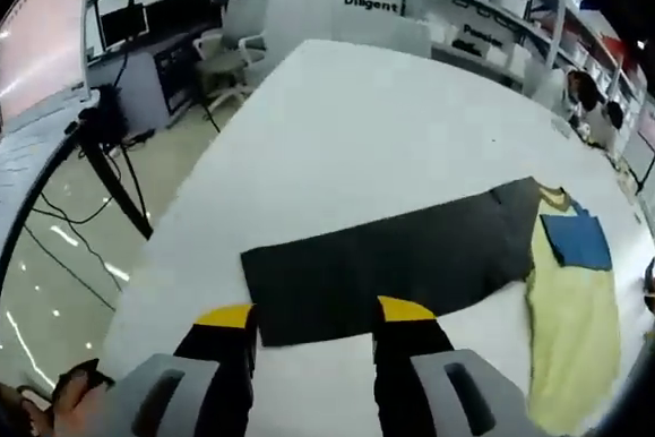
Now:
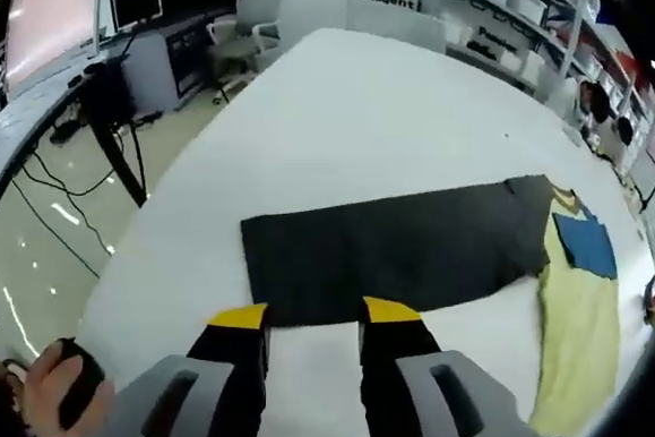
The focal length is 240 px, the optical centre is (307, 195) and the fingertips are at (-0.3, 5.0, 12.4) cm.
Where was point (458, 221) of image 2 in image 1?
[448, 235]
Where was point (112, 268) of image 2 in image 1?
[128, 301]
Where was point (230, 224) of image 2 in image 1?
[231, 256]
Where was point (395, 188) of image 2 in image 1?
[387, 208]
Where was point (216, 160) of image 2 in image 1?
[214, 192]
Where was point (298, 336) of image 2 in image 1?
[297, 354]
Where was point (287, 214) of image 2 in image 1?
[284, 244]
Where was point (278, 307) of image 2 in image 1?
[278, 329]
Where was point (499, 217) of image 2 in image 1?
[487, 227]
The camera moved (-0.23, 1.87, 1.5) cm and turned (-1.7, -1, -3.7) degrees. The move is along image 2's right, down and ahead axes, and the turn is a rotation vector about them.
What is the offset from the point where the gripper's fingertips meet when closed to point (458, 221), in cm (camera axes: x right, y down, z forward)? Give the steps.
In image 1: (448, 235)
Lens distortion: too large to triangulate
Depth ~ 19.6 cm
Right of the camera ~ 14.4 cm
Down from the camera ~ 2.4 cm
Offset = (right, down, depth) - fingertips = (14.4, 2.4, 19.6) - (-0.3, 5.0, 12.4) = (14.7, -2.6, 7.2) cm
If I closed now, would that point be between the fingertips? no
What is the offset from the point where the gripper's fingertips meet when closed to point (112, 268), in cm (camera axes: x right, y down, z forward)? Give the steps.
In image 1: (128, 301)
Lens distortion: too large to triangulate
Depth ~ 14.9 cm
Right of the camera ~ -16.9 cm
Down from the camera ~ 6.3 cm
Offset = (right, down, depth) - fingertips = (-16.9, 6.3, 14.9) - (-0.3, 5.0, 12.4) = (-16.6, 1.3, 2.5) cm
If I closed now, would that point be between the fingertips? no
